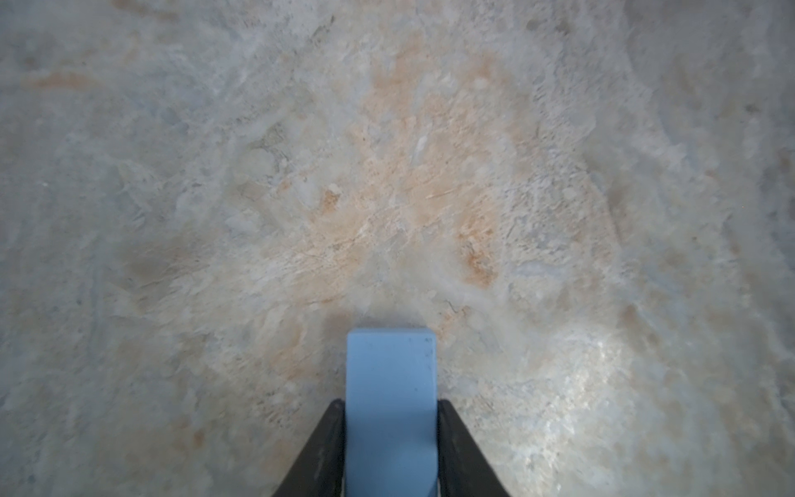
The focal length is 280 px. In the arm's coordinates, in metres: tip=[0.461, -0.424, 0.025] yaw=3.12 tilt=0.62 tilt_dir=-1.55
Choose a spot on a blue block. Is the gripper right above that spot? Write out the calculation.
Blue block: at (390, 395)
Spot straight below the gripper: (392, 410)
Gap right in the picture ~ 0.000 m
Gap up in the picture ~ 0.007 m
Picture right, in the arm's axes = (cos(yaw), sin(yaw)) = (cos(3.12), sin(3.12)) = (-1.000, 0.022)
Picture up, in the arm's axes = (-sin(yaw), cos(yaw)) = (-0.022, -1.000)
Move = gap right * picture right + gap up * picture up = 0.000 * (-1.000, 0.022) + 0.007 * (-0.022, -1.000) = (0.000, -0.007) m
Goal = tip + move = (0.461, -0.424) + (0.000, -0.007) = (0.461, -0.431) m
Distance to move = sqrt(0.000**2 + (-0.007)**2) = 0.007 m
Lined up (within 0.02 m)? 0.007 < 0.02, so yes
